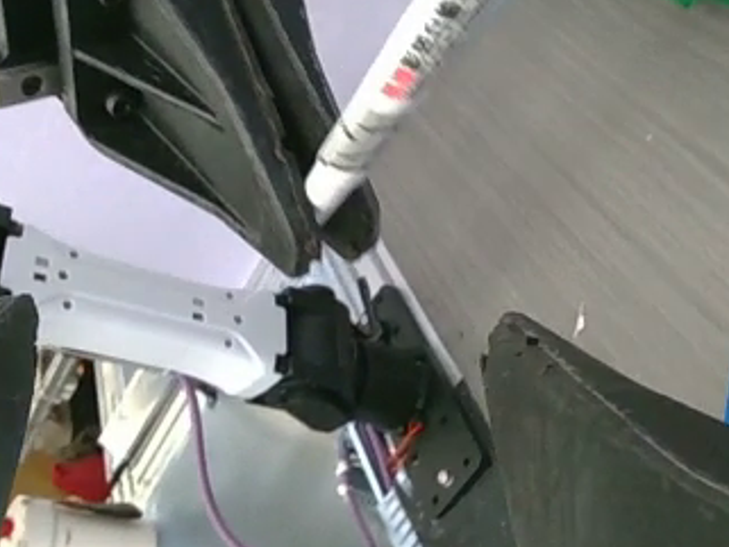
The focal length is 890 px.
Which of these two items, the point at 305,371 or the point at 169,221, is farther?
the point at 169,221

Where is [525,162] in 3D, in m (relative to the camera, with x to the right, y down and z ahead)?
(0.118, -0.083, 0.669)

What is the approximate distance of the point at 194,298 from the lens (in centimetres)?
57.4

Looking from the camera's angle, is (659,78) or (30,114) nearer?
(659,78)

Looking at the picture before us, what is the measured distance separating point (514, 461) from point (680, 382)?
1.364ft

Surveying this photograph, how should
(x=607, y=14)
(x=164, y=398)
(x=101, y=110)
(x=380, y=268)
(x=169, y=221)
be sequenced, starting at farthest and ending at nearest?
(x=164, y=398) → (x=169, y=221) → (x=380, y=268) → (x=607, y=14) → (x=101, y=110)

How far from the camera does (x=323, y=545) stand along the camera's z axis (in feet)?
2.482

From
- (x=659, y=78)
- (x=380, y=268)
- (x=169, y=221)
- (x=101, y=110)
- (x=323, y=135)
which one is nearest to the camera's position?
(x=323, y=135)

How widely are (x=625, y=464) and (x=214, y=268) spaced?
888mm

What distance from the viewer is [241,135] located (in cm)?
18.2

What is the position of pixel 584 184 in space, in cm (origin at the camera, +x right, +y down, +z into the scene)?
(14.7, -6.0, 61.4)

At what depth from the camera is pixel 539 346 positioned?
12.5cm

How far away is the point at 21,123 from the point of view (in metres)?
0.785

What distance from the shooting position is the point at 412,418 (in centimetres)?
68.1

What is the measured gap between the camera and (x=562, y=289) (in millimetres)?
610

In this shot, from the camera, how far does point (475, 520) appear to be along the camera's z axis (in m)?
0.620

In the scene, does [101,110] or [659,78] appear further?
[659,78]

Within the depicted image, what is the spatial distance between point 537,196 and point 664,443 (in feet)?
1.872

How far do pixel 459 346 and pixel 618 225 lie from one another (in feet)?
0.519

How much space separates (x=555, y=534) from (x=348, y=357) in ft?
1.699

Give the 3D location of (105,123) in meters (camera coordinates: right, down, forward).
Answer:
(-0.065, -0.037, 0.215)

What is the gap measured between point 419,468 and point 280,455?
0.216 m

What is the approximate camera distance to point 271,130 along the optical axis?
182mm
